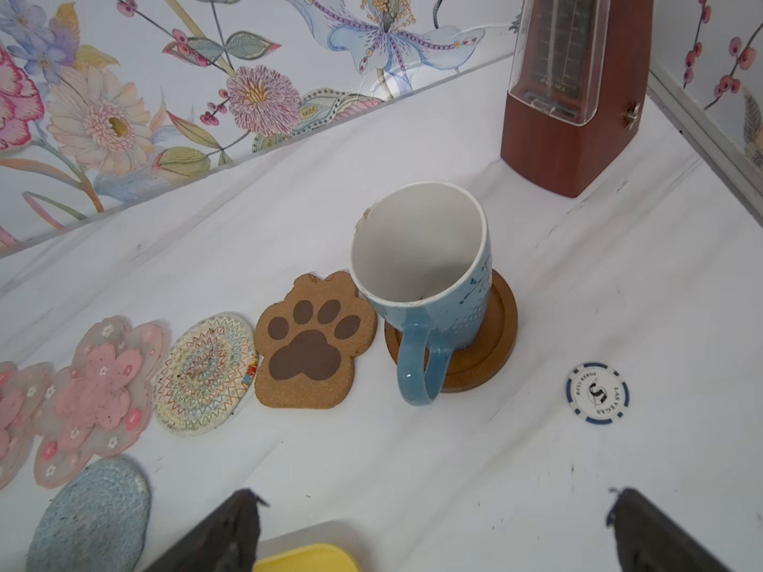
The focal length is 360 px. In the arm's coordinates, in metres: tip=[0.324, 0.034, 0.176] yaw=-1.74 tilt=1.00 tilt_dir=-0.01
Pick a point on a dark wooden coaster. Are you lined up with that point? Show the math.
Dark wooden coaster: at (492, 344)
Where the gripper would land, going straight down: (487, 515)
Gap right in the picture ~ 0.013 m
Gap up in the picture ~ 0.106 m
Picture right, in the arm's axes = (cos(yaw), sin(yaw)) = (cos(-1.74), sin(-1.74)) = (-0.168, -0.986)
Picture up, in the arm's axes = (-sin(yaw), cos(yaw)) = (0.986, -0.168)
Move = gap right * picture right + gap up * picture up = 0.013 * (-0.168, -0.986) + 0.106 * (0.986, -0.168) = (0.102, -0.031) m
Goal = tip + move = (0.324, 0.034) + (0.102, -0.031) = (0.426, 0.003) m
Length of the move = sqrt(0.102**2 + (-0.031)**2) = 0.107 m
Lined up (within 0.02 m)? 0.107 >= 0.02, so no
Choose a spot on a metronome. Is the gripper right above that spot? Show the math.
Metronome: at (564, 111)
Where the gripper would land, going straight down: (487, 515)
Gap right in the picture ~ 0.090 m
Gap up in the picture ~ 0.259 m
Picture right, in the arm's axes = (cos(yaw), sin(yaw)) = (cos(-1.74), sin(-1.74)) = (-0.168, -0.986)
Picture up, in the arm's axes = (-sin(yaw), cos(yaw)) = (0.986, -0.168)
Move = gap right * picture right + gap up * picture up = 0.090 * (-0.168, -0.986) + 0.259 * (0.986, -0.168) = (0.240, -0.132) m
Goal = tip + move = (0.324, 0.034) + (0.240, -0.132) = (0.564, -0.098) m
Length of the move = sqrt(0.240**2 + (-0.132)**2) = 0.274 m
Lined up (within 0.02 m)? 0.274 >= 0.02, so no
